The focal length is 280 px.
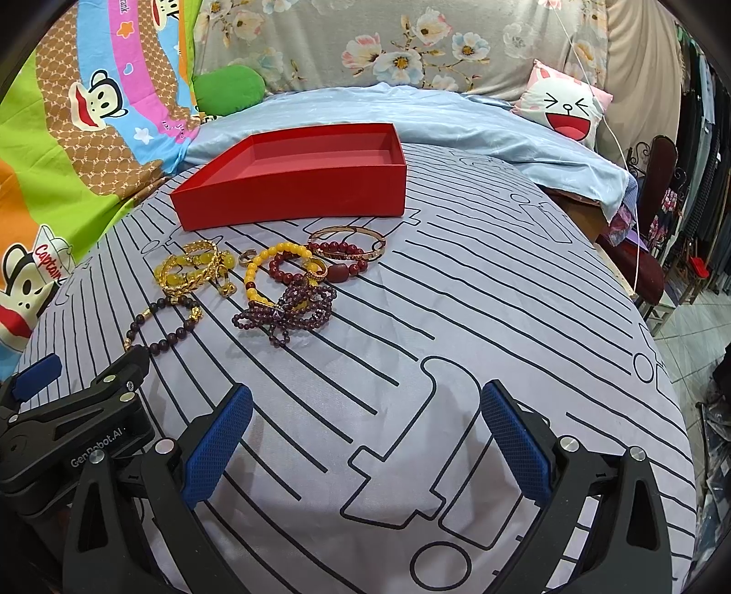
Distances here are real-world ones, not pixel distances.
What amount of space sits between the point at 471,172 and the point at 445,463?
0.368 m

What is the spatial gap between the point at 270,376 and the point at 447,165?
372mm

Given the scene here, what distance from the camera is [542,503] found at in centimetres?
5.3

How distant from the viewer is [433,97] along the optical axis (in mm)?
865

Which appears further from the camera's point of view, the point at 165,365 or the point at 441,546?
the point at 165,365

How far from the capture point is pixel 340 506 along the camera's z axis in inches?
3.89

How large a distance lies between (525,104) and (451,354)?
1.236 meters

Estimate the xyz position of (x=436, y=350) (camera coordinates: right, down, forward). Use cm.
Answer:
(3.9, 2.4, 15.5)

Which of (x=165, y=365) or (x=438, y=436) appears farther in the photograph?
(x=165, y=365)

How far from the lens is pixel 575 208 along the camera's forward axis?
526 millimetres

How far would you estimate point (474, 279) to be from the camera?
19.4cm

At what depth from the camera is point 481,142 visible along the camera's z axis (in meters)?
0.494

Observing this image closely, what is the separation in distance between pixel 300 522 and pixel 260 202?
251 millimetres

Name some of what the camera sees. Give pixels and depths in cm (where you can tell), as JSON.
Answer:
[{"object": "dark bead bracelet", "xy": [160, 320]}, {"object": "orange bead bracelet", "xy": [274, 270]}, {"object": "white face pillow", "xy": [567, 105], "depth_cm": 67.2}, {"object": "grey cloth", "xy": [457, 320], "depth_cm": 16.9}, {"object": "gold bangle", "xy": [347, 247]}, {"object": "empty red box", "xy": [293, 197], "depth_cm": 23.8}]

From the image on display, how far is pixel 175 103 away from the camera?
0.559m

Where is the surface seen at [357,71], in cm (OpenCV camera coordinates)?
(-4.4, -106.1, 94.6)

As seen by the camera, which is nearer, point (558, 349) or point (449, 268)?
point (558, 349)

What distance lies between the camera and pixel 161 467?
0.172ft
